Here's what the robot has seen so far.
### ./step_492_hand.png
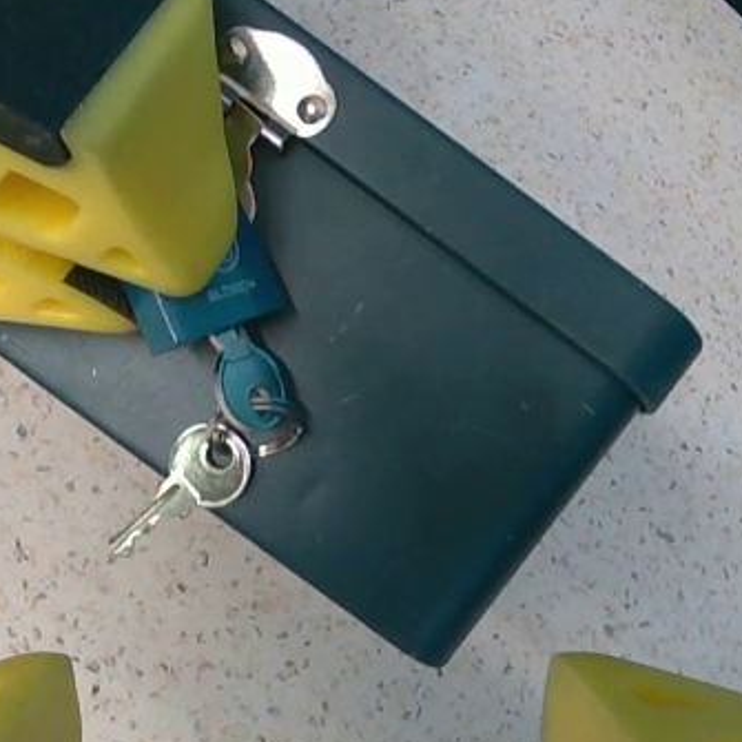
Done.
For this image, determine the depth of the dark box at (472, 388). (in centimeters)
14.2 cm

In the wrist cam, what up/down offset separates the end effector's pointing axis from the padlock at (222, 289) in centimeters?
2.7 cm up

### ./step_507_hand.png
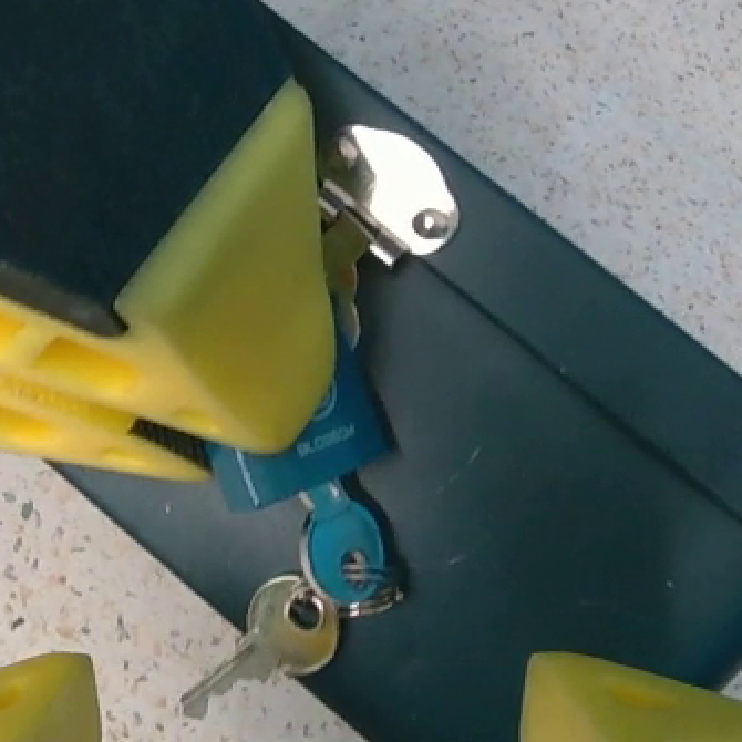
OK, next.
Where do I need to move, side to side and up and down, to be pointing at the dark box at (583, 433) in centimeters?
3.9 cm right and 1.1 cm up

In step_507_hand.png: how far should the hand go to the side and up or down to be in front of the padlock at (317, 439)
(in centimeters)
0.1 cm right and 1.6 cm up

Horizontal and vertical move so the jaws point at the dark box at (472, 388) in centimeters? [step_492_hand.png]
2.7 cm right and 0.7 cm up

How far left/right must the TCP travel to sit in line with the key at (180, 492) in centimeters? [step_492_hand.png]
2.1 cm left

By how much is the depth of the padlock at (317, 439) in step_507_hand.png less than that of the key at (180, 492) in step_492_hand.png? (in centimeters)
3.0 cm

